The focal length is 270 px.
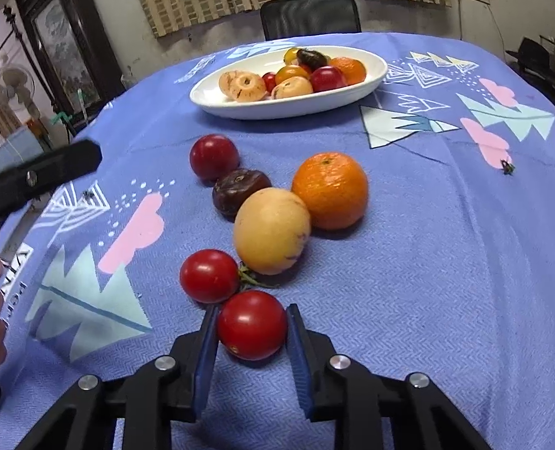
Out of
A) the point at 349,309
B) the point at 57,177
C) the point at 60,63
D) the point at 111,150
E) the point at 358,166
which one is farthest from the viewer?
the point at 60,63

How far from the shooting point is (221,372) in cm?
11.3

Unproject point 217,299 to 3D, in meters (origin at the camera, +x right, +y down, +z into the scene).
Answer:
(-0.031, 0.038, 0.132)

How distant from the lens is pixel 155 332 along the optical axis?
5.12 inches

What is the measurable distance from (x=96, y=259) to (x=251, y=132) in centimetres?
18.8

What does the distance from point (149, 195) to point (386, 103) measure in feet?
0.884

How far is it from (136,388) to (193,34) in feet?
5.386

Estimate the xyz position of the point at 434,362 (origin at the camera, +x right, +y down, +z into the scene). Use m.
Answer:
(0.076, 0.062, 0.097)

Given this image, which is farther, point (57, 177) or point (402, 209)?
point (402, 209)

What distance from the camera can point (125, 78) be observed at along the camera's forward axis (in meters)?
1.202

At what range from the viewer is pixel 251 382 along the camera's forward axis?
10.9cm

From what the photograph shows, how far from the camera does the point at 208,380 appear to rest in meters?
0.080

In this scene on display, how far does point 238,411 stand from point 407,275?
0.360 feet

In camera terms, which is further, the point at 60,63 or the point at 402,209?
the point at 60,63

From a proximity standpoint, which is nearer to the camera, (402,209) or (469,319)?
(469,319)

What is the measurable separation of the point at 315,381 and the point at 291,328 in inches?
1.31

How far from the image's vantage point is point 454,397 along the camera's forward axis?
8.2 centimetres

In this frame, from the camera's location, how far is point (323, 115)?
0.258 meters

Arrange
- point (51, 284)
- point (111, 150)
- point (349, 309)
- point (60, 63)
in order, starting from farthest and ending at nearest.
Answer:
point (60, 63) > point (111, 150) > point (51, 284) > point (349, 309)

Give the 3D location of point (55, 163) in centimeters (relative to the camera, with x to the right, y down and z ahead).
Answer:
(-9.2, -2.9, 8.1)

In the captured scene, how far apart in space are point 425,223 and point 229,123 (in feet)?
0.736

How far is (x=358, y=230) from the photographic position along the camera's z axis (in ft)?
0.521

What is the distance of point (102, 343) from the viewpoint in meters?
0.126
